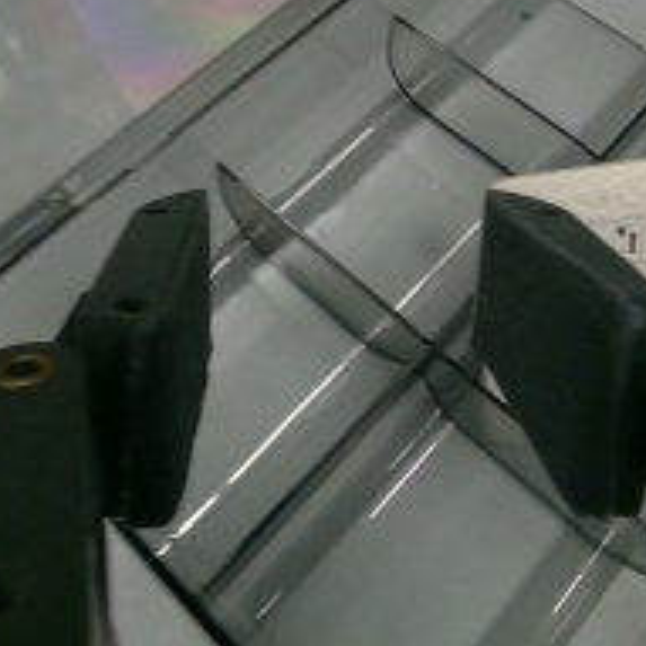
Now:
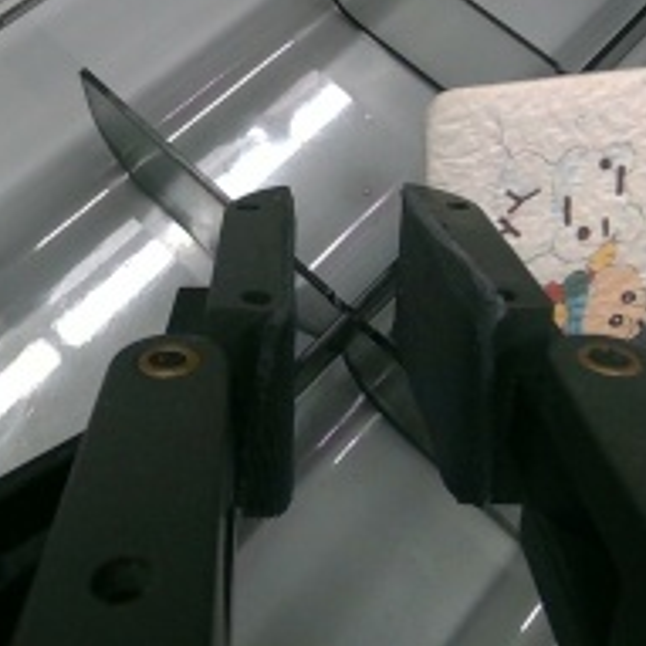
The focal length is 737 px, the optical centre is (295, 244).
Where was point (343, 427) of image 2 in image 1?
[421, 438]
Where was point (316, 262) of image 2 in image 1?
[399, 305]
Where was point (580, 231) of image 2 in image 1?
hidden
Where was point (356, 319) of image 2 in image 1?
[435, 349]
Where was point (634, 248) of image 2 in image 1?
hidden
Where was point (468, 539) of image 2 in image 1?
[527, 521]
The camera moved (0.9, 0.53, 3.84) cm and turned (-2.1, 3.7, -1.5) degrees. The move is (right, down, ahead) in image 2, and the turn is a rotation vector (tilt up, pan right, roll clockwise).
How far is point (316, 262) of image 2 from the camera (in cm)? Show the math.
Same point in image 1: (399, 305)
Lens distortion: small
With the camera's turn undone = (399, 305) rotated by (2.1, -3.7, 1.5) degrees = (349, 280)
Parallax in x = 349 - 316 = 33 px
Pixels from centre = 349 - 295 = 54 px
Depth = (focal length * move right - pixels from centre * move ahead) / parallax = (737 * 0.9 - 54 * 3.84) / 33 = (663.3 - 207.36) / 33 = 455.94 / 33 = 13.8 cm
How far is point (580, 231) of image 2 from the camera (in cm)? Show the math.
Same point in image 1: hidden, so can't triangulate
Estimated depth ≈ 10.6 cm
